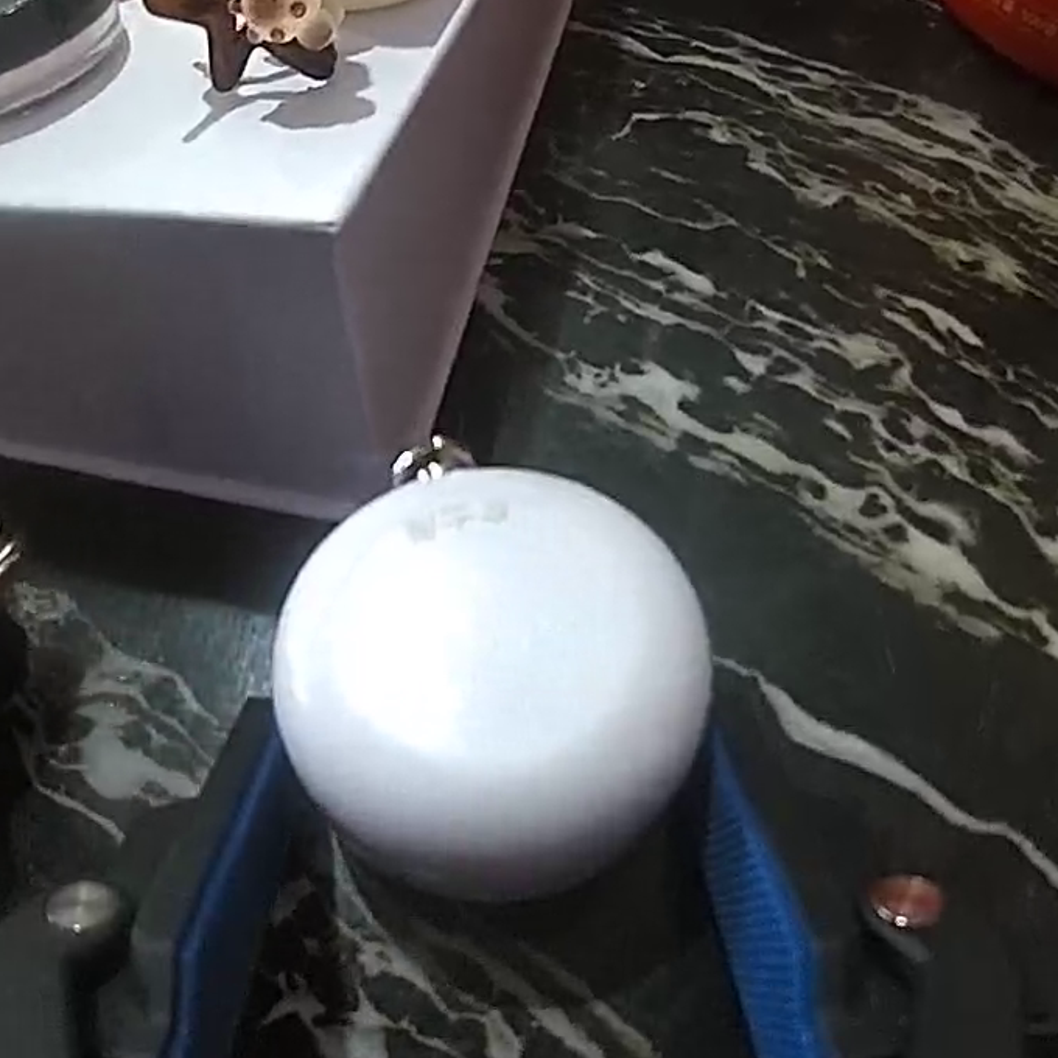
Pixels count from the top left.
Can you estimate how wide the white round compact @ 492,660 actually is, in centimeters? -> The width of the white round compact @ 492,660 is 4.8 cm.
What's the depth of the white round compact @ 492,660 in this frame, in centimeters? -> The depth of the white round compact @ 492,660 is 9.8 cm.
